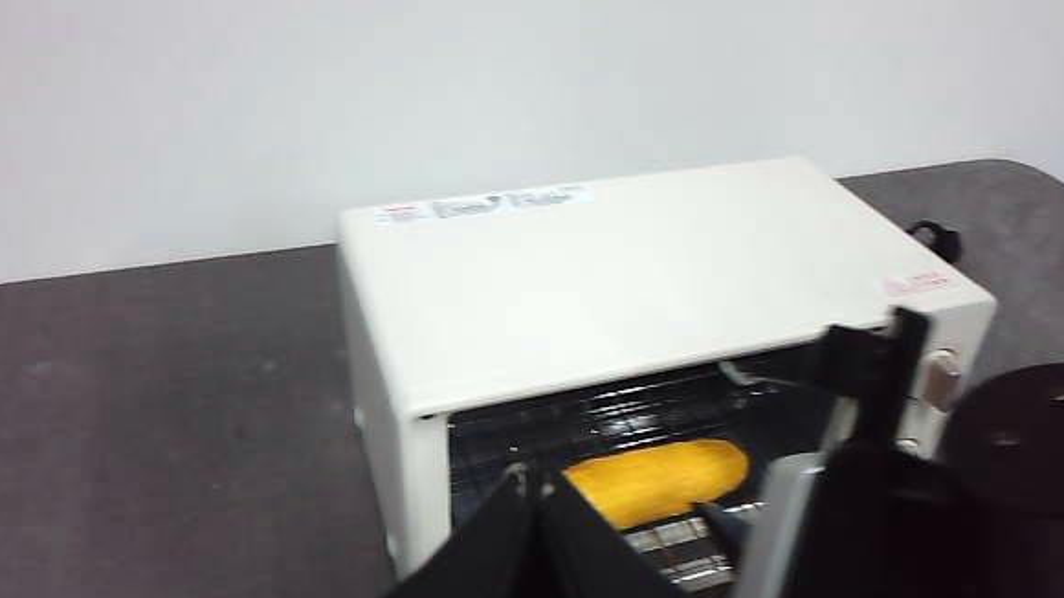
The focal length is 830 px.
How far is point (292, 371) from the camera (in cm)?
72.2
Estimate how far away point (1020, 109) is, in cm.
105.9
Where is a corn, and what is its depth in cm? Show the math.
Position in the image: (653, 483)
Edges: (653, 448), (667, 518)
Apparent size = √((667 − 653)² + (518 − 448)²) = 71 px
Actual size ≈ 4.2 cm
Depth = focal length × actual size ÷ apparent size = 830 × 4.2 ÷ 71 = 49.1 cm
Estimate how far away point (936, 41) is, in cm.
96.2
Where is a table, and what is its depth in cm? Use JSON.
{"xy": [138, 413], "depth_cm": 67.4}
